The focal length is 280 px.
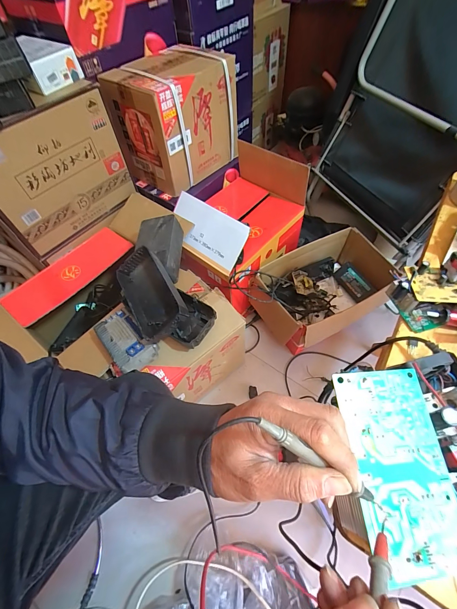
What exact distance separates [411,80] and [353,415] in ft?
3.328

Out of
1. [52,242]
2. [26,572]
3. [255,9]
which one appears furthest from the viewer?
[255,9]

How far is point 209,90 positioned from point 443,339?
0.815m

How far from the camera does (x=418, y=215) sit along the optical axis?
805mm

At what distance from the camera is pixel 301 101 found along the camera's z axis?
1.177 m

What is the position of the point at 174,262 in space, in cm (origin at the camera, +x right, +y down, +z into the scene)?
(-13.9, -10.8, 72.1)

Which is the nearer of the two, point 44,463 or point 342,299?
point 44,463

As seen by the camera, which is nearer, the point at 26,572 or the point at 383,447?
the point at 383,447

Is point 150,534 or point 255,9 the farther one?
point 255,9

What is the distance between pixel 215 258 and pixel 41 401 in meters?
0.585

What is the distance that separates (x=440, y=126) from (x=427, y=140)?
0.156 feet

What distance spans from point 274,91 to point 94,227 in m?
1.074

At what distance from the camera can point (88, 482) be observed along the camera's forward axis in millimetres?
279

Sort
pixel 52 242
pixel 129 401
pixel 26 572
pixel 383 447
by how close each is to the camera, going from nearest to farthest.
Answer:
pixel 383 447 < pixel 129 401 < pixel 26 572 < pixel 52 242

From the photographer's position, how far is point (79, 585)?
649 mm

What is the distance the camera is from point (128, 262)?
2.162 feet

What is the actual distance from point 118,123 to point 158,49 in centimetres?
23.1

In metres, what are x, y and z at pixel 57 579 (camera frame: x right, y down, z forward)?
(-0.393, 0.632, 0.649)

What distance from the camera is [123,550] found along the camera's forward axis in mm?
685

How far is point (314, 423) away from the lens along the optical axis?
0.667 ft

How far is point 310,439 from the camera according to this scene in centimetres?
19.6

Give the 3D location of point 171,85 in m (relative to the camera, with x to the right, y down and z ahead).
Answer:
(-0.139, -0.530, 0.681)

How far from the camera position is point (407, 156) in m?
0.806
